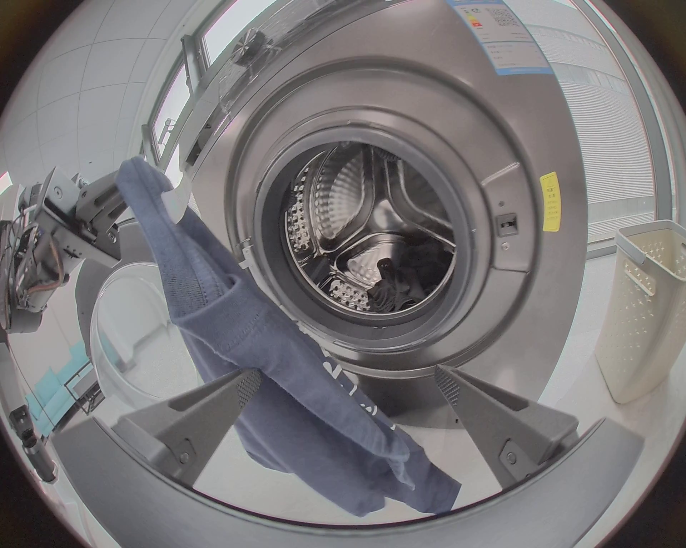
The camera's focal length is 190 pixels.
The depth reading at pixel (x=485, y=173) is 13.2 cm.
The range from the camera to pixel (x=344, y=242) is 56.5 cm.
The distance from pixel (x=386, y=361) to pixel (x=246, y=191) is 36.3 cm.
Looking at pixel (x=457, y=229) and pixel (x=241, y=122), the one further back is pixel (x=241, y=122).
